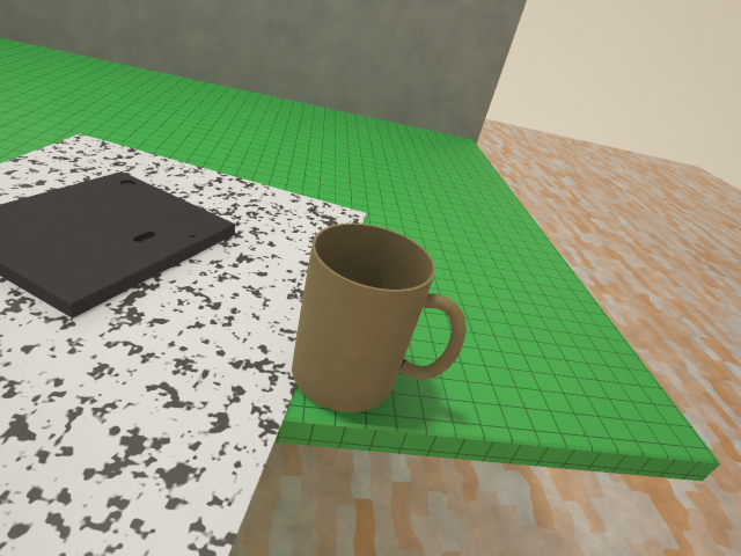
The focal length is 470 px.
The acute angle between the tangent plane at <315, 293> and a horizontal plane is 90 degrees.
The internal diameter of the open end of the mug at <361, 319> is 78 millimeters.
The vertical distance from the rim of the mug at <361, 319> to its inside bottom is 104 millimeters.
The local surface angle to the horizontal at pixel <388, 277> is 90 degrees.
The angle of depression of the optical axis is 32 degrees.
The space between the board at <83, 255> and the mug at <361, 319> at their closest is 147 millimeters.
